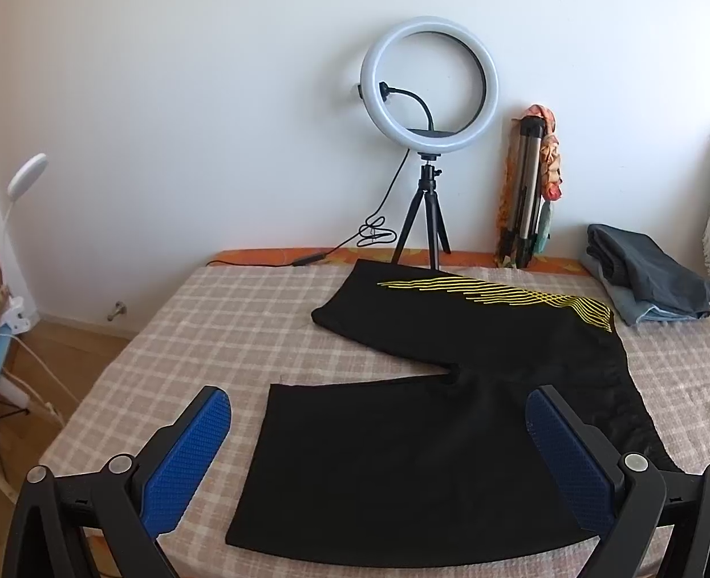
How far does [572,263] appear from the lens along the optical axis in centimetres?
68.9

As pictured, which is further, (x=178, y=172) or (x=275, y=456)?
(x=178, y=172)

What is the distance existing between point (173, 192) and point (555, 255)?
926 mm

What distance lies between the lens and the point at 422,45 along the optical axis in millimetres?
522

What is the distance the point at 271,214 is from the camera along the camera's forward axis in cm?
76.1

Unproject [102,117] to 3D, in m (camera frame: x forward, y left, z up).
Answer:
(0.677, 0.689, 0.450)

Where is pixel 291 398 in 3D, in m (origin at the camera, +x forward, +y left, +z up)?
(0.394, 0.075, -0.128)

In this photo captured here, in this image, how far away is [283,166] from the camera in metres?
0.701

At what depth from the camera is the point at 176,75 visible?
0.614m

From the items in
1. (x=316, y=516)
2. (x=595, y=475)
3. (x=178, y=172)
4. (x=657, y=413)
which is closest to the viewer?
(x=595, y=475)

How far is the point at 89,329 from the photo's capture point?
3.657ft

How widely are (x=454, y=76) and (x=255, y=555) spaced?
75.7 centimetres

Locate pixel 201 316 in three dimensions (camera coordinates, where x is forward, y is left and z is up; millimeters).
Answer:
(575, 271, -48)

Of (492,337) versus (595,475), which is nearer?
(595,475)

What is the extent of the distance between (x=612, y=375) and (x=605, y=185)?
1.511 feet

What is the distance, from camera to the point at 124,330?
1062 millimetres

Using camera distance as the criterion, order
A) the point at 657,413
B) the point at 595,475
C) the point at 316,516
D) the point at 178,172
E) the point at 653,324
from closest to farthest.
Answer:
the point at 595,475, the point at 316,516, the point at 657,413, the point at 653,324, the point at 178,172

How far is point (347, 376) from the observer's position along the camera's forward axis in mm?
437

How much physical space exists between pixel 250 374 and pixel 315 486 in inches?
7.64

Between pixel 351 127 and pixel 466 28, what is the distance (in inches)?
12.07

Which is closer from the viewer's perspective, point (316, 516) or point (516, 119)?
point (316, 516)

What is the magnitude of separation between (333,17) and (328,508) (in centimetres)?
76.0

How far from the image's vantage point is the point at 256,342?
508 millimetres
